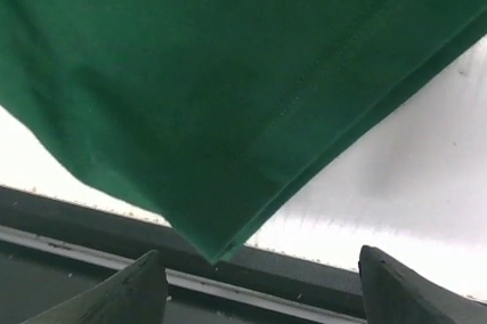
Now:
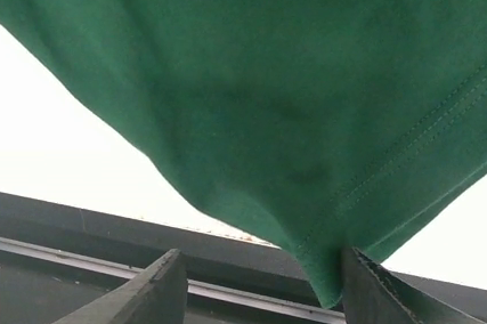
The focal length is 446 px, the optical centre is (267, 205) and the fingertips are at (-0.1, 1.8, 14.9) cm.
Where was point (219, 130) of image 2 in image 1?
[94, 107]
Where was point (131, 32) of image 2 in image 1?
[4, 10]
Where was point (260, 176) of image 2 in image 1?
[132, 150]
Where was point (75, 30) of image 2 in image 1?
out of view
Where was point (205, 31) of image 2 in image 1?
[78, 12]
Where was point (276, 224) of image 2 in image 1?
[151, 195]
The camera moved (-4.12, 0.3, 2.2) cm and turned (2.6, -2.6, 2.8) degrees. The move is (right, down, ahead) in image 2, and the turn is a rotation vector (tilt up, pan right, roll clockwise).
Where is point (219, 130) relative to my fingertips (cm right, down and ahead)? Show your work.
Same point in image 1: (94, 107)
Lens distortion: small
With the camera's turn undone = (94, 107) rotated by (-2.6, 2.6, -2.8) degrees = (114, 137)
Disparity in x = 114 - 219 = -105 px
Pixels from centre = 114 - 267 = -153 px
Depth = (focal length * move right - pixels from centre * move ahead) / disparity = (446 * (-4.12) - (-153) * 2.2) / (-105) = (-1837.52 - (-336.6)) / (-105) = -1500.92 / (-105) = 14.3 cm
Right of the camera = (x - centre x) * depth / focal length = (219 - 267) * 14.3 / 446 = -1.5 cm
Down from the camera = (y - centre y) * depth / focal length = (130 - 205) * 14.3 / 446 = -2.4 cm
From the fingertips = (right, down, depth) - fingertips = (-1.5, -2.4, 14.3) - (-0.1, 1.8, 14.9) = (-1.4, -4.2, -0.6) cm
Would closing now pinch that exact spot? no
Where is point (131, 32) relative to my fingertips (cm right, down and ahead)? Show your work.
Same point in image 1: (4, 10)
Lens distortion: small
With the camera's turn undone = (4, 10) rotated by (-2.6, 2.6, -2.8) degrees = (27, 50)
Disparity in x = 27 - 131 = -104 px
Pixels from centre = 27 - 267 = -240 px
Depth = (focal length * move right - pixels from centre * move ahead) / disparity = (446 * (-4.12) - (-240) * 2.2) / (-104) = (-1837.52 - (-528)) / (-104) = -1309.52 / (-104) = 12.6 cm
Right of the camera = (x - centre x) * depth / focal length = (131 - 267) * 12.6 / 446 = -3.8 cm
Down from the camera = (y - centre y) * depth / focal length = (32 - 205) * 12.6 / 446 = -4.9 cm
From the fingertips = (right, down, depth) - fingertips = (-3.8, -4.9, 12.6) - (-0.1, 1.8, 14.9) = (-3.7, -6.7, -2.3) cm
Would closing now pinch that exact spot? no
